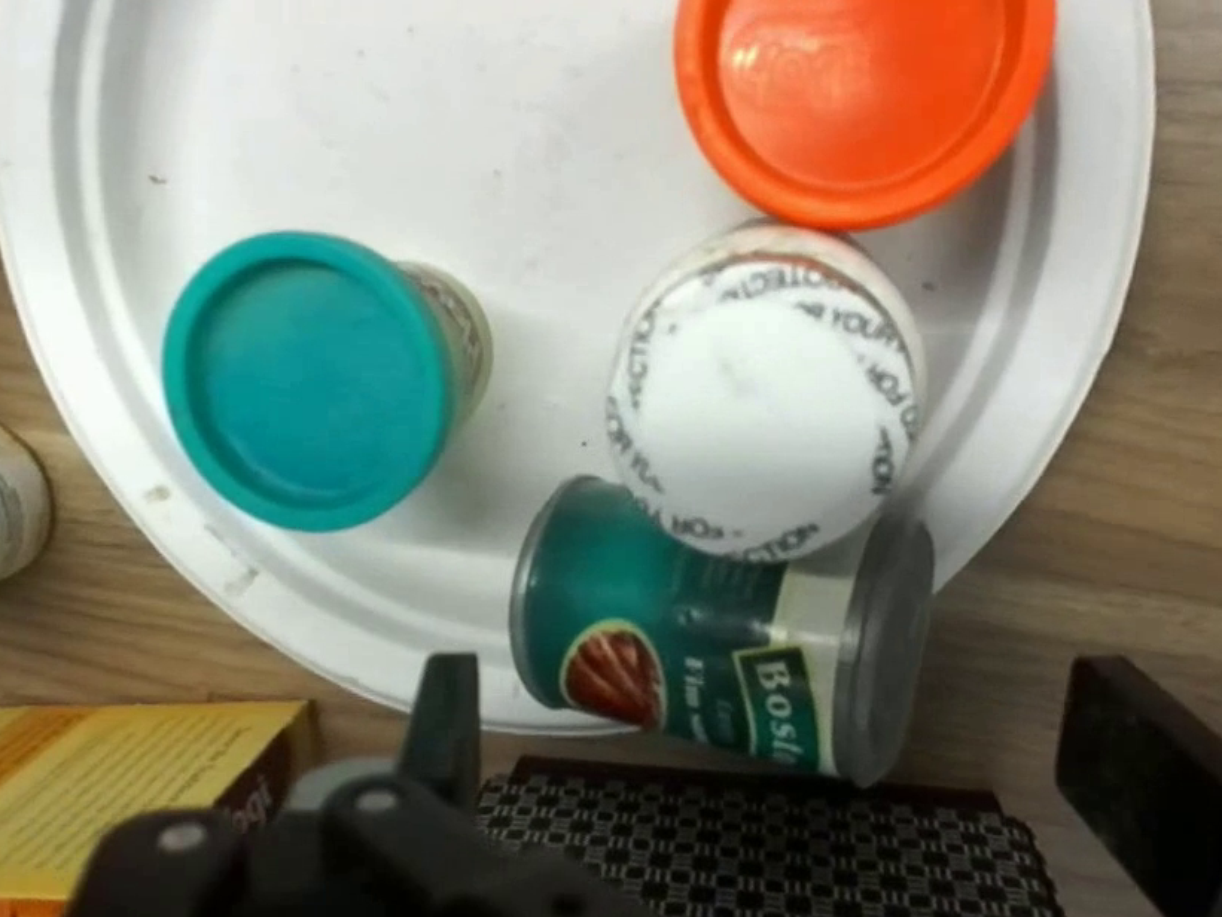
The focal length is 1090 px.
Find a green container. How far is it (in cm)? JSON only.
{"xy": [752, 657], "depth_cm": 17.1}
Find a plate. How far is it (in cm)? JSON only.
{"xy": [448, 128], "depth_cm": 21.7}
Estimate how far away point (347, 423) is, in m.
0.184
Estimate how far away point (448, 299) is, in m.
0.206
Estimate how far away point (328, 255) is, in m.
0.174
